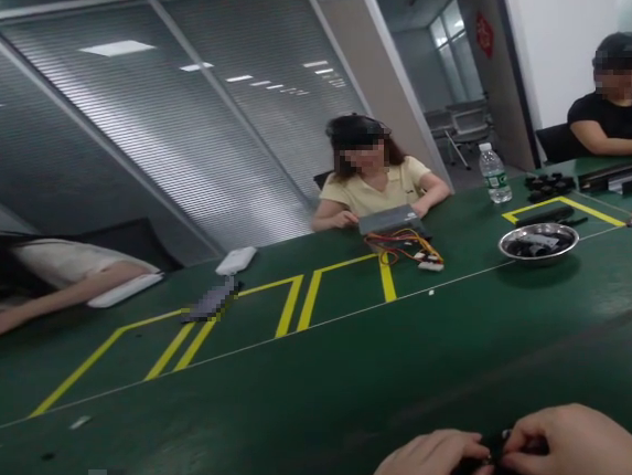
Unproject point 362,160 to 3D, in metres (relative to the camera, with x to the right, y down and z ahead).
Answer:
(0.154, -0.376, 1.325)

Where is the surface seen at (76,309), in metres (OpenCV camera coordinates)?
(-0.612, 0.274, 1.411)

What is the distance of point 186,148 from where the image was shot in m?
4.275

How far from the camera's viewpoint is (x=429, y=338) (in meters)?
0.518

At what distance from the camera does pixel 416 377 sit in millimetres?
462

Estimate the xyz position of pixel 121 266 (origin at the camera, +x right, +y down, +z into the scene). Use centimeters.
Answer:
(-55.3, 12.0, 150.4)

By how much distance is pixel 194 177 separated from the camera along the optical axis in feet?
13.772

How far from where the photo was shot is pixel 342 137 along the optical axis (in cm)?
127.8

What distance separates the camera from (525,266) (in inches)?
22.78

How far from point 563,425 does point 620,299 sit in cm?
28.3

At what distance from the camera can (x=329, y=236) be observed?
129.1cm

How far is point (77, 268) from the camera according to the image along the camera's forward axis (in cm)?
153.2

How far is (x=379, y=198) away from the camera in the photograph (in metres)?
1.422

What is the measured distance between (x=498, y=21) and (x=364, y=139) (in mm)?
2148
